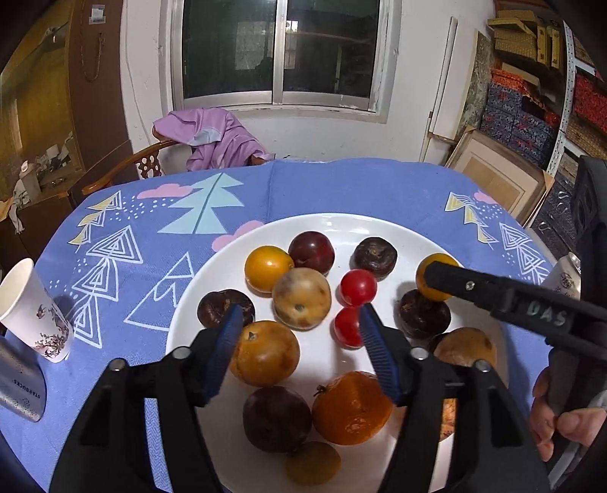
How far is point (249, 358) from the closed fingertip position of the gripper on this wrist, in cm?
4.0

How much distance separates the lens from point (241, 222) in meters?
0.263

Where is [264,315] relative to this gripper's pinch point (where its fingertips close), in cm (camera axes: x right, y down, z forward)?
(-2.8, 1.7, 4.7)

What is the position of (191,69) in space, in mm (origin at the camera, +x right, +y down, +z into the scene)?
(-575, -960, 861)

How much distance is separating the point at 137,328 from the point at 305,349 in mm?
146

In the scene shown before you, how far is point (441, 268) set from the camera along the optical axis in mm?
136

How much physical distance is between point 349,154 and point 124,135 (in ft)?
4.011

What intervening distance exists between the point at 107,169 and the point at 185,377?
43.77 inches

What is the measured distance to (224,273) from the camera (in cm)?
18.0

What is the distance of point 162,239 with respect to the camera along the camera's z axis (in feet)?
0.779

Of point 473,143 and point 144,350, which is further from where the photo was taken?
point 473,143

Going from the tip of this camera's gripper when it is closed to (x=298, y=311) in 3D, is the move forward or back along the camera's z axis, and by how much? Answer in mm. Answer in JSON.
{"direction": "forward", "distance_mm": 20}

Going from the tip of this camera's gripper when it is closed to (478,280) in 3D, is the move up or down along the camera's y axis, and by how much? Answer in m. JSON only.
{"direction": "up", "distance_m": 0.018}

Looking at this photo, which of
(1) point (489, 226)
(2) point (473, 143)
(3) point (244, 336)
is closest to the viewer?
(3) point (244, 336)

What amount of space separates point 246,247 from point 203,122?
78.4cm

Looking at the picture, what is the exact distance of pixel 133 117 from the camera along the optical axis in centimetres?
82.4

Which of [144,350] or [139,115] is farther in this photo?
[139,115]

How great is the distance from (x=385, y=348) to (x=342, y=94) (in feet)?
4.406

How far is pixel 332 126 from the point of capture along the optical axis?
1.079 metres

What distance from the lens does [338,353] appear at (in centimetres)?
15.9

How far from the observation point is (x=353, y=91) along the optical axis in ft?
3.498

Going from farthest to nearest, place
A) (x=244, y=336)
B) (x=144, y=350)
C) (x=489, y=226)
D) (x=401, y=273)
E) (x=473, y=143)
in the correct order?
(x=473, y=143) > (x=489, y=226) > (x=401, y=273) > (x=144, y=350) > (x=244, y=336)

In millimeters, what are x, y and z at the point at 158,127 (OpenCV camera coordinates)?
(-556, -482, 703)

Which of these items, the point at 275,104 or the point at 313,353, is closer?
the point at 313,353

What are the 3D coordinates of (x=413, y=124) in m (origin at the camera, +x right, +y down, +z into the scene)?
(0.655, -0.721, 1.092)

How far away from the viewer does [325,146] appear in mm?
1152

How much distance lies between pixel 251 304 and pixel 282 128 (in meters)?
1.108
